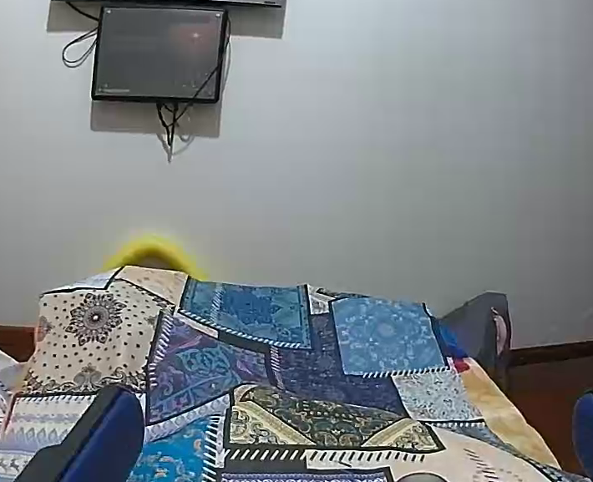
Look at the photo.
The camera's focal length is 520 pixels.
Behind the point at x=408, y=311, at a greater camera distance, sits the point at x=242, y=281, by 0.7 m.
Between the point at x=355, y=185 and the point at x=254, y=310, the distance is 0.8 m.
Relative to the camera, the point at x=355, y=416 sits at a depth of 0.6 m.
The point at x=389, y=146 and the point at x=200, y=150 sit about 0.6 m from each other.
In this image, the depth of the point at x=355, y=185 is roughly 1.7 m.
By my estimate, the point at x=200, y=150 is 1.6 m from the camera.
